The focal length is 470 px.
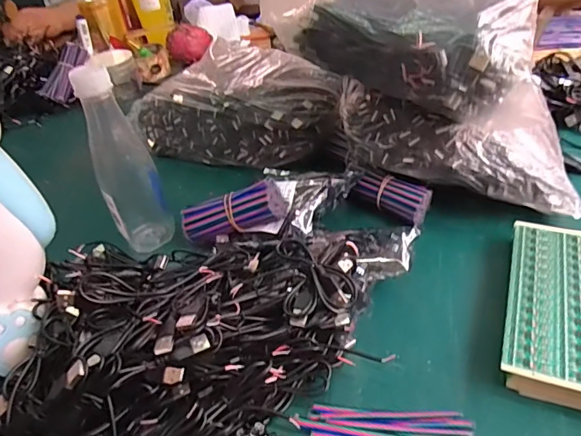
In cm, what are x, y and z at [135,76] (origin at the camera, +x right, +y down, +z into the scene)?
(-27.9, -25.4, 84.6)

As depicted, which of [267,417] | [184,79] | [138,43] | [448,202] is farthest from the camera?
[138,43]

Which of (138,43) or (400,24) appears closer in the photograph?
(400,24)

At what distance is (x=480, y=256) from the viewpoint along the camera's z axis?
44.2 cm

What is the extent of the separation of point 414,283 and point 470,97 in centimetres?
17.0

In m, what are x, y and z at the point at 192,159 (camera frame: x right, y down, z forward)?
(-0.133, -0.079, 0.637)

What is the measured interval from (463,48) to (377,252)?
18.4 cm

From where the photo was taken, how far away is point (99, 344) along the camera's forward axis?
345mm

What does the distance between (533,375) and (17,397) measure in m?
0.357

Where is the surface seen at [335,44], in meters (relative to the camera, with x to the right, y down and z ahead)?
(0.040, -0.154, 0.416)

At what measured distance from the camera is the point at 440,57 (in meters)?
0.382

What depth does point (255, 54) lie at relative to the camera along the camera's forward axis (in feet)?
2.209

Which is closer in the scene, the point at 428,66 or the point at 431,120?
the point at 428,66

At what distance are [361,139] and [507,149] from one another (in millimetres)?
139

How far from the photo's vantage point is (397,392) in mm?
349

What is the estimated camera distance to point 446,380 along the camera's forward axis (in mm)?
351

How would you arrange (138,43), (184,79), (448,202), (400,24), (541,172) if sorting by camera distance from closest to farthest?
1. (400,24)
2. (541,172)
3. (448,202)
4. (184,79)
5. (138,43)

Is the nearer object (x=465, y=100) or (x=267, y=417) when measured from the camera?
(x=267, y=417)

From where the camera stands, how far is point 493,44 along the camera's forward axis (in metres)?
0.374

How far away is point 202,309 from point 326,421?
119 mm

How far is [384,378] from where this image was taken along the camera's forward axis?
358 mm

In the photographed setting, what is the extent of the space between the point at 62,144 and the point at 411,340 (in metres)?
0.653

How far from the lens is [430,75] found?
39.6 centimetres
